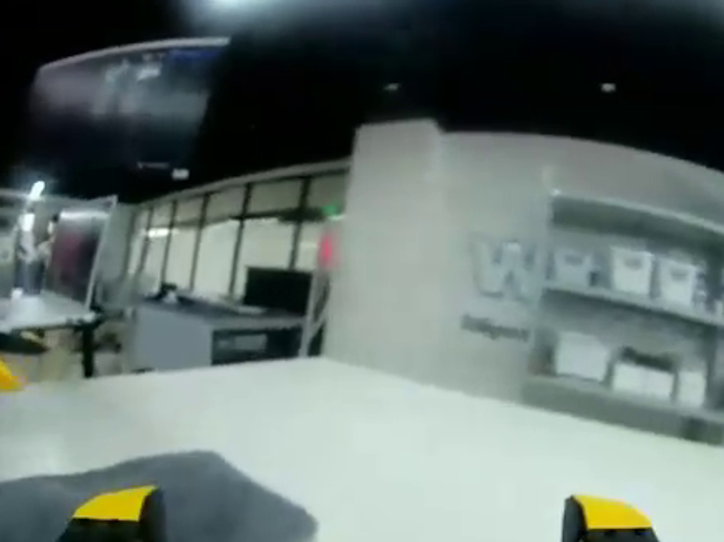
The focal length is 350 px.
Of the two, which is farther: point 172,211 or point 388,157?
point 172,211

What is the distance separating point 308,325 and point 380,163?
60.38 inches

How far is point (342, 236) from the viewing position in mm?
3061

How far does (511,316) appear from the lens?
8.063ft

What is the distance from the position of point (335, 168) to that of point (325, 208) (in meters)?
0.48

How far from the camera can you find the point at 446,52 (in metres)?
2.08

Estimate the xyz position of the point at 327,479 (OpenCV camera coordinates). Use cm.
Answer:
(-4.3, 25.5, 37.8)

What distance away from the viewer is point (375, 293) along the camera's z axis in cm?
294.9

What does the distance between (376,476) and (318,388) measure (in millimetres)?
422

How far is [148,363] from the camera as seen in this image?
2374 mm

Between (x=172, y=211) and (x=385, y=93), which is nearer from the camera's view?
(x=385, y=93)

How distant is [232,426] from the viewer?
1.608 feet

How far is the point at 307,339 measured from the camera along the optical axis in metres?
2.85

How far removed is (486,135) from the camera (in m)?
2.77

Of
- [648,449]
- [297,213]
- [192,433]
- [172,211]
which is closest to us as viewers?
[192,433]

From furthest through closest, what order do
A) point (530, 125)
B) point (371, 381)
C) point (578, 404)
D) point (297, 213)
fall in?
point (297, 213) → point (530, 125) → point (578, 404) → point (371, 381)

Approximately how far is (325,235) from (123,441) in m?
2.65

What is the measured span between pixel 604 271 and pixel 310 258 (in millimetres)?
3021

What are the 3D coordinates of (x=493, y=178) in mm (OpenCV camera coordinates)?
(1059, -789, 2693)

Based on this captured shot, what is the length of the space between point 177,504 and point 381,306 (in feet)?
8.97

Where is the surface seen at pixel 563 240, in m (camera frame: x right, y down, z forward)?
(1.473, -0.287, 2.308)

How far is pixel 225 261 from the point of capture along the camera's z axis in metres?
4.58
